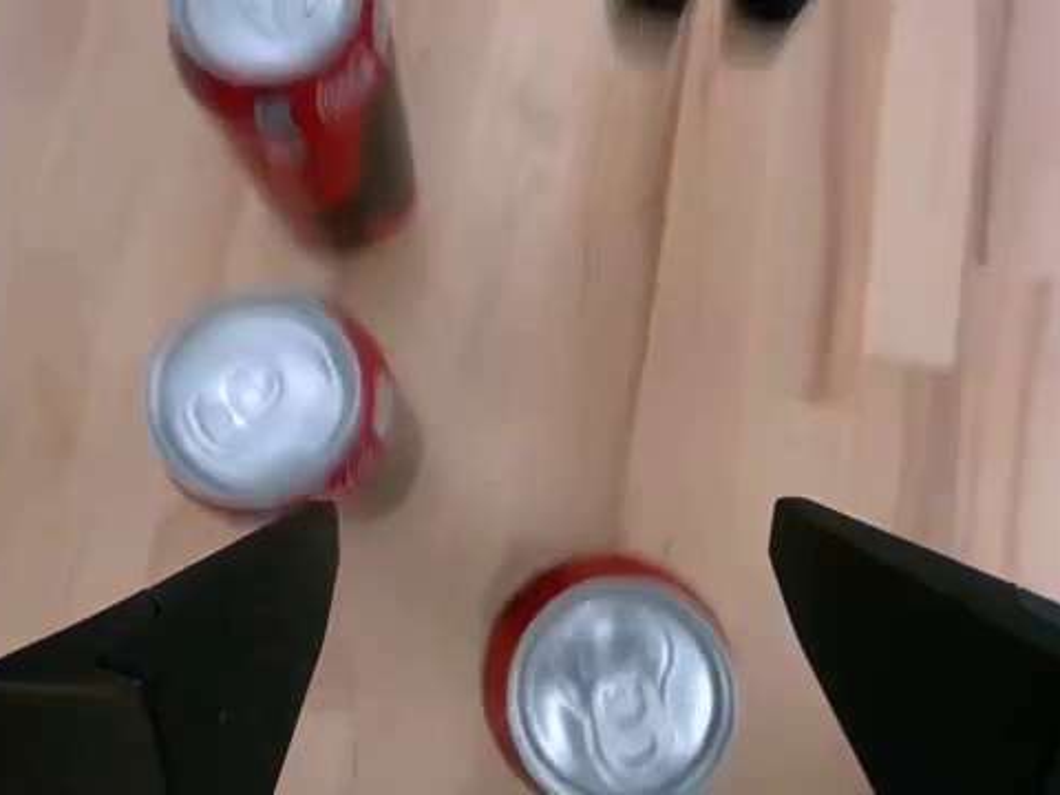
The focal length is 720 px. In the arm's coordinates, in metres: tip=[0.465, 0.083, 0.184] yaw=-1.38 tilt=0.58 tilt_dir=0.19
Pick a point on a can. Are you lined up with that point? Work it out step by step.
Can: at (288, 69)
Where the gripper would land: (520, 551)
Offset right in the image ≈ -0.068 m
Offset up in the image ≈ 0.128 m
Image right, in the arm's axes = (cos(yaw), sin(yaw)) = (cos(-1.38), sin(-1.38)) = (0.190, -0.982)
Image up, in the arm's axes = (-sin(yaw), cos(yaw)) = (0.982, 0.190)
Move = offset right · image right + offset up · image up = -0.068 · (0.190, -0.982) + 0.128 · (0.982, 0.190) = (0.113, 0.091) m
New position = tip + move = (0.465, 0.083) + (0.113, 0.091) = (0.578, 0.174) m
Length of the move = √(0.113² + 0.091²) = 0.145 m
Lined up (within 0.02 m)? 0.145 ≥ 0.02, so no
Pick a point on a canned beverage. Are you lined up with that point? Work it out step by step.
Canned beverage: at (268, 389)
Where the gripper would land: (520, 551)
Offset right in the image ≈ -0.067 m
Offset up in the image ≈ 0.036 m
Image right, in the arm's axes = (cos(yaw), sin(yaw)) = (cos(-1.38), sin(-1.38)) = (0.190, -0.982)
Image up, in the arm's axes = (-sin(yaw), cos(yaw)) = (0.982, 0.190)
Move = offset right · image right + offset up · image up = -0.067 · (0.190, -0.982) + 0.036 · (0.982, 0.190) = (0.023, 0.073) m
New position = tip + move = (0.465, 0.083) + (0.023, 0.073) = (0.488, 0.156) m
Length of the move = √(0.023² + 0.073²) = 0.077 m
Lined up (within 0.02 m)? 0.077 ≥ 0.02, so no
